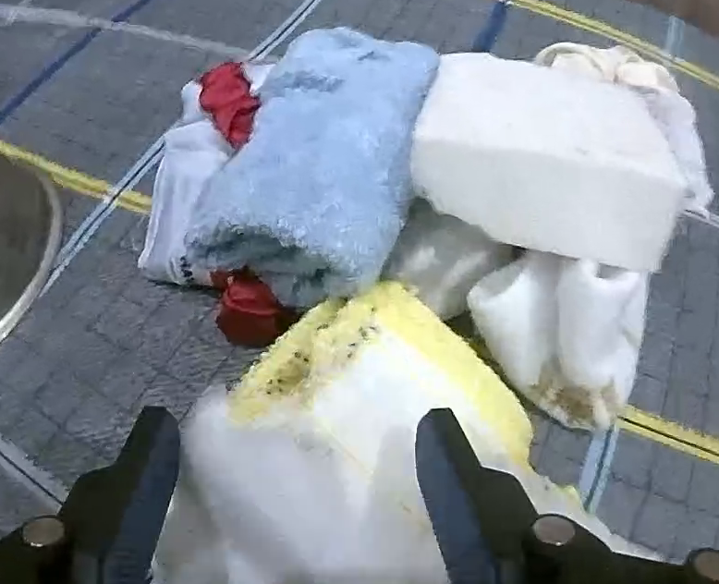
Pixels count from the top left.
Between pixel <316, 217> and pixel <11, 205>, the more distant from the lens is pixel <11, 205>.
Between pixel <560, 340> and pixel <626, 183>, the more distant from the lens is pixel <560, 340>.
Between pixel <510, 314> and pixel <676, 182>, the more distant from the lens is pixel <510, 314>.
As far as I can tell, pixel <611, 264> is 13.5 cm from the camera.
Taking depth into account, pixel <676, 182> and pixel <560, 340> are 5.2 cm apart.
